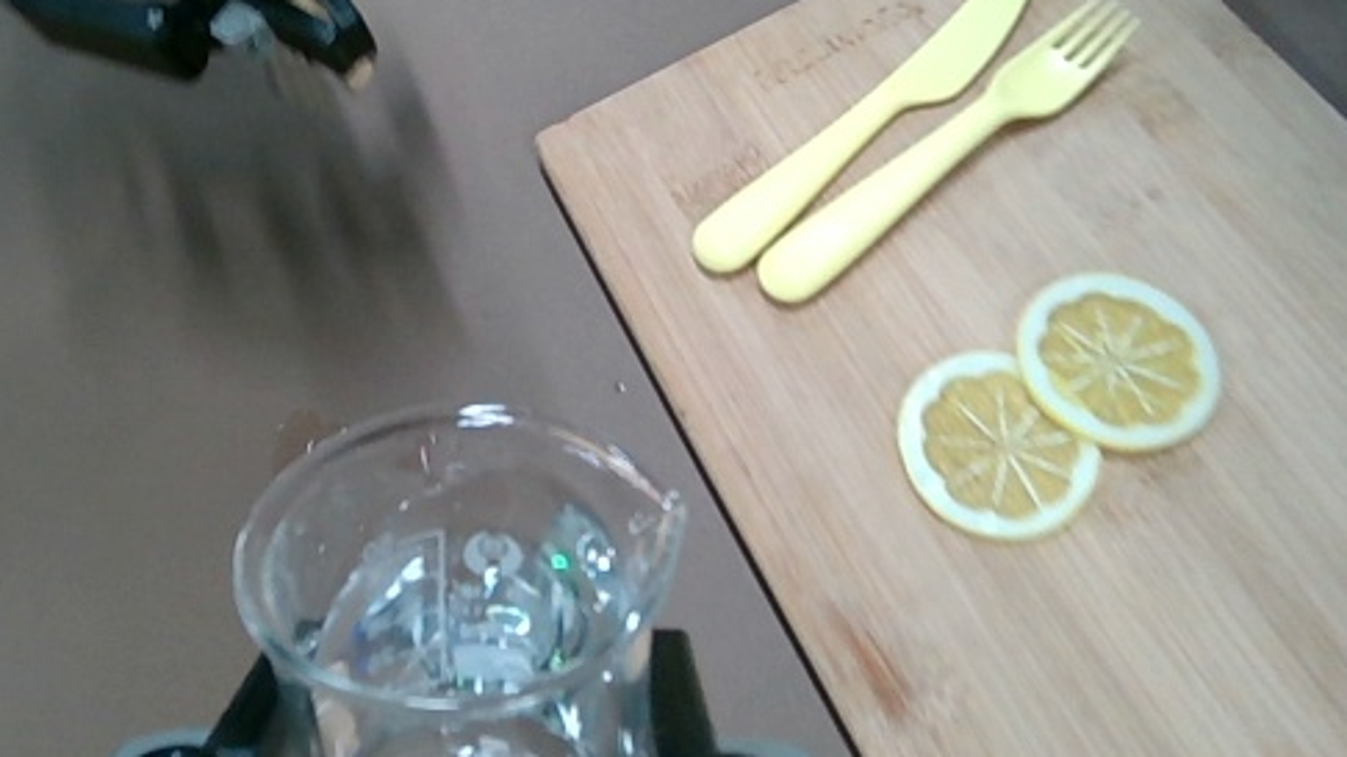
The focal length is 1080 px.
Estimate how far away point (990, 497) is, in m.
0.318
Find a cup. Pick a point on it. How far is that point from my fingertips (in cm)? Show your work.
Where the fingertips would meet: pixel (487, 686), depth ≈ 16.4 cm
Cup: pixel (455, 575), depth ≈ 14.0 cm
Forward = object depth − fingertip depth = 14.0 − 16.4 = -2.4 cm
Right of the fingertips ≈ -0.3 cm
Down from the fingertips ≈ -2.3 cm
Distance = √(forward² + right² + down²) = √((-2.4)² + (-0.3)² + (-2.3)²) = 3.3 cm
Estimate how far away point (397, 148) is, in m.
0.440
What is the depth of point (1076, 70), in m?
0.368
